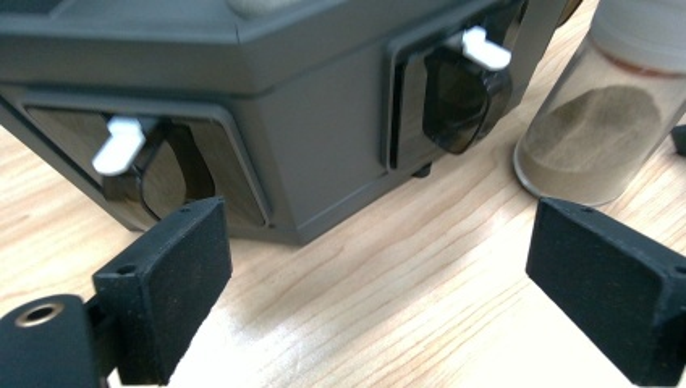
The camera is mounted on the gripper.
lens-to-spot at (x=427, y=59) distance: 0.14 m.
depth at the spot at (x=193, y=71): 0.11 m.
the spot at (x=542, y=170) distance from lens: 0.18 m.
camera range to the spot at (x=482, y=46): 0.14 m.
